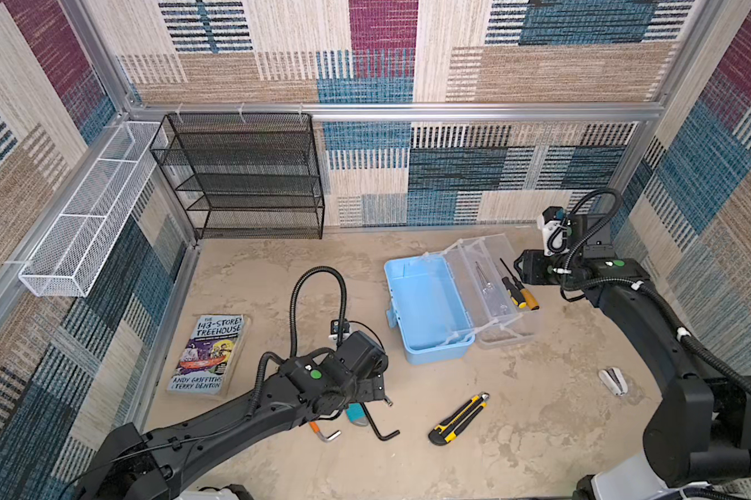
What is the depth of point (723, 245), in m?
0.813
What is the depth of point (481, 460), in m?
0.835
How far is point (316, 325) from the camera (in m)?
1.040
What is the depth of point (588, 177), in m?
1.152
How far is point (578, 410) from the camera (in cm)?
89.6
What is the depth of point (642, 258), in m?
1.070
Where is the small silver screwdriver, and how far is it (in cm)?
(487, 287), 95.1 cm
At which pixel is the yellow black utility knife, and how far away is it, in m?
(446, 432), 0.854 m
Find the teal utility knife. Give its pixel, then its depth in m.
(355, 413), 0.885 m
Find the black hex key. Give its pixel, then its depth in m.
(394, 434), 0.865 m
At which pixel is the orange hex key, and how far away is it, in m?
(314, 426), 0.872 m
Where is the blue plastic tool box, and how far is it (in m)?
(428, 305), 1.065 m
